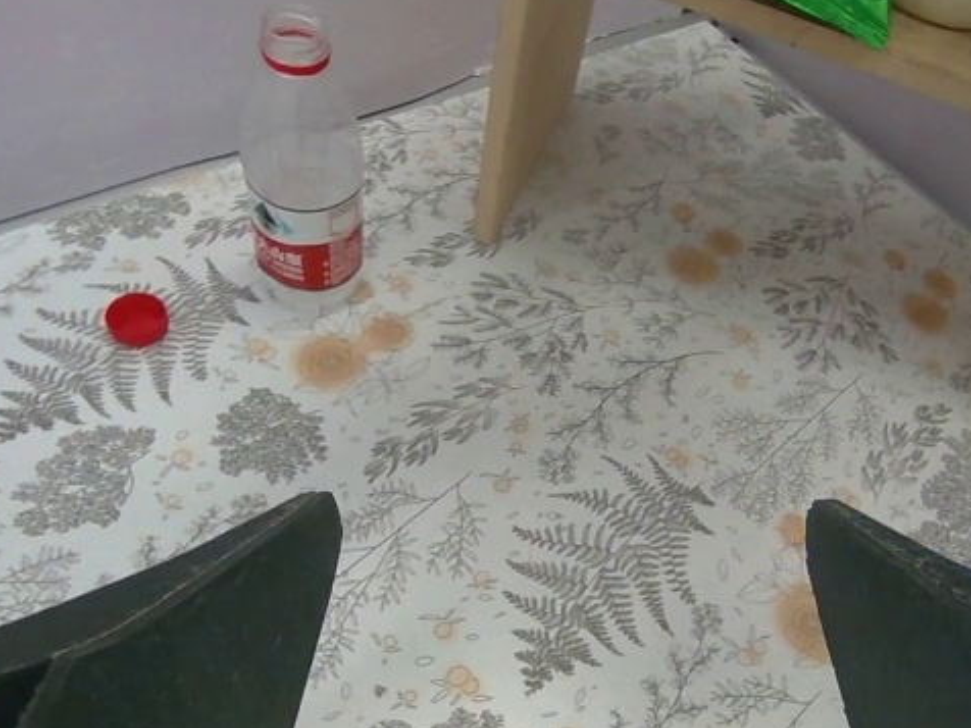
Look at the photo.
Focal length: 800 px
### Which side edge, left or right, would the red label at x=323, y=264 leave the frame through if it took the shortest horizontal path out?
Left.

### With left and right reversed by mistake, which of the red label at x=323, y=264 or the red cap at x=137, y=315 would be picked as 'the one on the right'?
The red cap.

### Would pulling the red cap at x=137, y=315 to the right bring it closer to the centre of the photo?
Yes.

